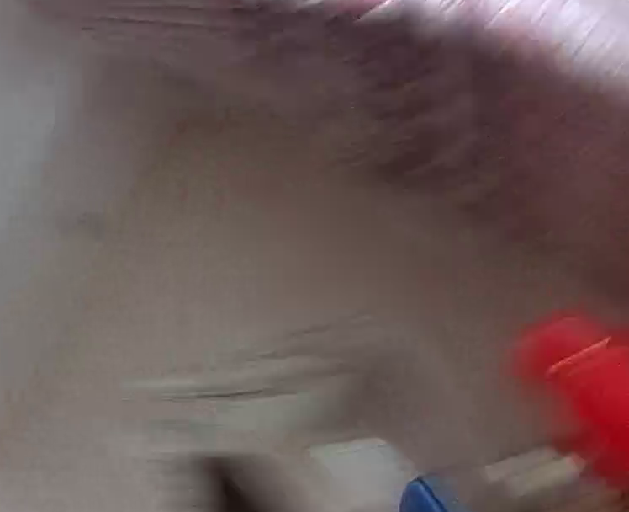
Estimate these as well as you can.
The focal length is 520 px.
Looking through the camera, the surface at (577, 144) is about 443 mm away.
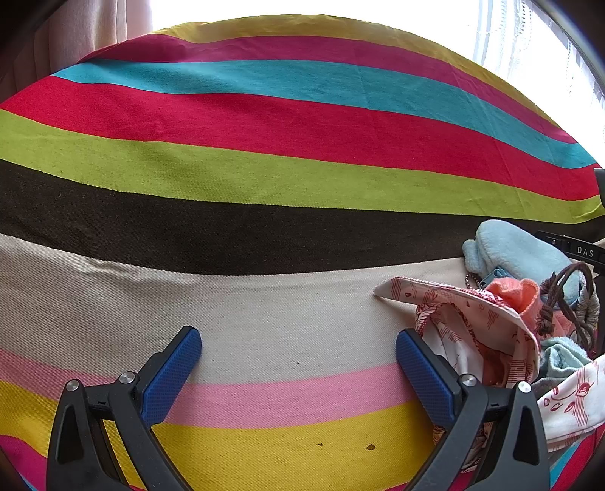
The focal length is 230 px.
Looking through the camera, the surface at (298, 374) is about 97 mm away.
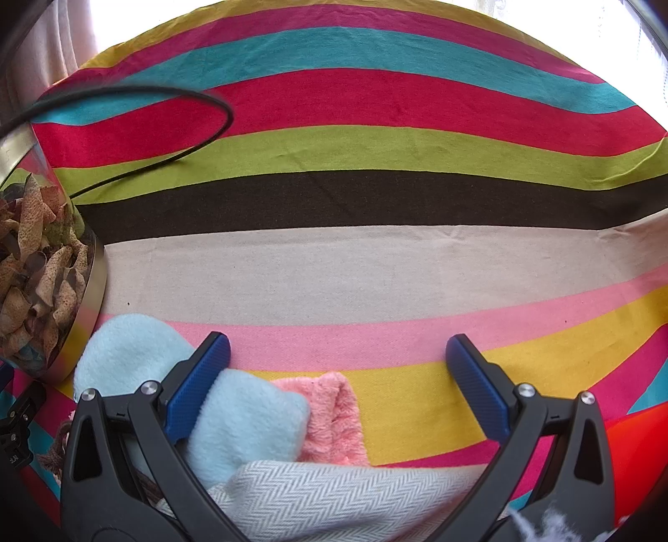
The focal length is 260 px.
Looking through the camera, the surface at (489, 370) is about 85 mm away.
